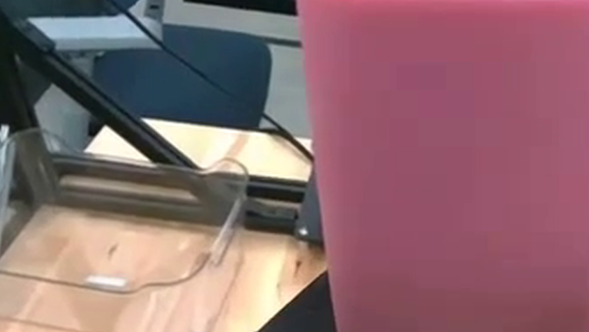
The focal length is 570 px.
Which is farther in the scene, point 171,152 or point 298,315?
point 171,152

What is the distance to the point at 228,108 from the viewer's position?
128.5cm

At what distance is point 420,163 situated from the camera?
2.24 inches

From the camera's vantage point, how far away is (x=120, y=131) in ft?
2.02

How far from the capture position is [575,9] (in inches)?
1.80

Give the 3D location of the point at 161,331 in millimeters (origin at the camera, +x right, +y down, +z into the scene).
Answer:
(-124, 157, 564)

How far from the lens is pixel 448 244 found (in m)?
0.06

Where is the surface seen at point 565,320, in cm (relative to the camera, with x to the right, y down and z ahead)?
(3.3, 1.9, 6.5)

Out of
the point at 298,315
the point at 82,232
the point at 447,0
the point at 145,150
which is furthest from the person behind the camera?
the point at 82,232

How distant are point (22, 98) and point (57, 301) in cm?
20.6

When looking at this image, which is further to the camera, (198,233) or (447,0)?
(198,233)

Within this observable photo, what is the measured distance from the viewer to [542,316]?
65mm

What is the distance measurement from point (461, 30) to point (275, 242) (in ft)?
2.02

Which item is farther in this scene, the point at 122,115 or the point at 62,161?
the point at 62,161

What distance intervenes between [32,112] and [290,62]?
2.16m

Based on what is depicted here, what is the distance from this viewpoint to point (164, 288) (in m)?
0.60

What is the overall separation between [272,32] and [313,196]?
229.9 centimetres

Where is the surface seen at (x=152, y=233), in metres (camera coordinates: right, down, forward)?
(-0.155, 0.077, 0.669)

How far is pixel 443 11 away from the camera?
4.8 centimetres

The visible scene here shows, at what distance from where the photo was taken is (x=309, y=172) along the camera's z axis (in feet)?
2.40

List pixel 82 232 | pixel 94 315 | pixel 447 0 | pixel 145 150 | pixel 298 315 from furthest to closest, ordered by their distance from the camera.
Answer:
pixel 82 232, pixel 145 150, pixel 94 315, pixel 298 315, pixel 447 0

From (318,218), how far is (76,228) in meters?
0.27
